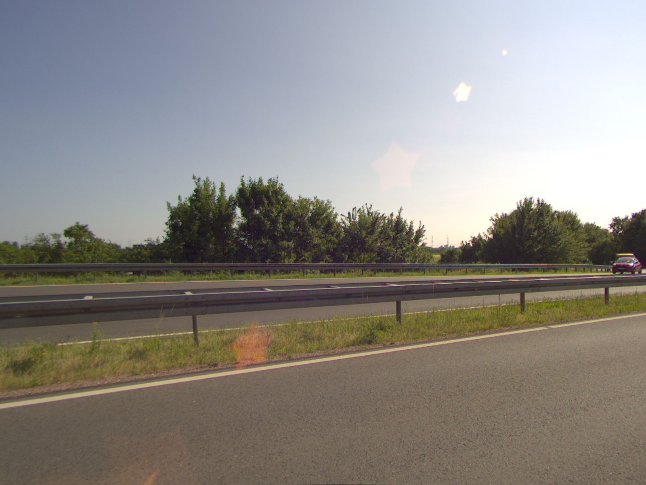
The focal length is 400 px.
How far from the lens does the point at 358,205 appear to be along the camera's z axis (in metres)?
29.5

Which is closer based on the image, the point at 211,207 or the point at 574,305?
the point at 574,305

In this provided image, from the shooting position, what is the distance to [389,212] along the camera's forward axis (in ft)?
110

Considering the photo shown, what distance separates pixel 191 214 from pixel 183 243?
2.02m

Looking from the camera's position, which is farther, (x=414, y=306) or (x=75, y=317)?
(x=414, y=306)

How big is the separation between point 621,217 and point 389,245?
6566 cm

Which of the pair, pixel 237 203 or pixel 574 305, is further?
pixel 237 203

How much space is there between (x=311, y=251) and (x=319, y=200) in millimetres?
3563

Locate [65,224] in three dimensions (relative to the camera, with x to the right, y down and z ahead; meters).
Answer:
(-13.13, -0.91, 21.02)

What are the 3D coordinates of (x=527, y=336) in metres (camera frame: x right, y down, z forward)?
(3.43, 1.52, 6.49)

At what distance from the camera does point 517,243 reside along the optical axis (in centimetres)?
3649

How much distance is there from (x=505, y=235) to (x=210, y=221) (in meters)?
27.4

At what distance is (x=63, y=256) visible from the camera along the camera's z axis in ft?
67.8

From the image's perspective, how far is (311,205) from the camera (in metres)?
27.7

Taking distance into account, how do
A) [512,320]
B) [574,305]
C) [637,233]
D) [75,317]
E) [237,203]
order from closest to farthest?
[75,317] < [512,320] < [574,305] < [237,203] < [637,233]

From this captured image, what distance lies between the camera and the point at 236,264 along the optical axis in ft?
66.9

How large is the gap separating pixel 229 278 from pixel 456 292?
42.1ft

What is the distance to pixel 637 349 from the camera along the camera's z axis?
570cm

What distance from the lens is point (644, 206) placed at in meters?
68.6

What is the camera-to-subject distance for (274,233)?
26595 mm

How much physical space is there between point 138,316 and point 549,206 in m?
47.8

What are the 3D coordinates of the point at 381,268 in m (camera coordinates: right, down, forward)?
(4.15, 1.80, 28.13)

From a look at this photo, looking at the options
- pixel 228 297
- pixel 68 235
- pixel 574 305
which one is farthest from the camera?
pixel 68 235
